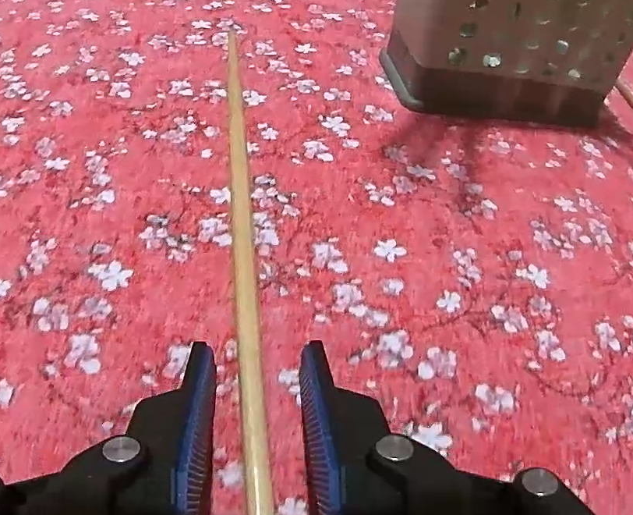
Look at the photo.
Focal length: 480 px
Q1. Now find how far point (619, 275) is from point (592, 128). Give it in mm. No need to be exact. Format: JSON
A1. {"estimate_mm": 110}

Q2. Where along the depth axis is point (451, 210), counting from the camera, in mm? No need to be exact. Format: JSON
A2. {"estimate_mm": 176}

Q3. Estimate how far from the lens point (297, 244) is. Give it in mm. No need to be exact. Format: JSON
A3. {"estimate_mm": 157}

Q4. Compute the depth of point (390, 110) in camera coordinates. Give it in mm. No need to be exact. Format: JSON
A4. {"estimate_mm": 211}

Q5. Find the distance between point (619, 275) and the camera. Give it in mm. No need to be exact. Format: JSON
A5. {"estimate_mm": 170}

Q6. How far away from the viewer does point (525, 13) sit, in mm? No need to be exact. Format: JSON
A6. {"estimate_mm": 177}

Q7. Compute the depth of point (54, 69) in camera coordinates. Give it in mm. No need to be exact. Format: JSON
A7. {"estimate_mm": 199}

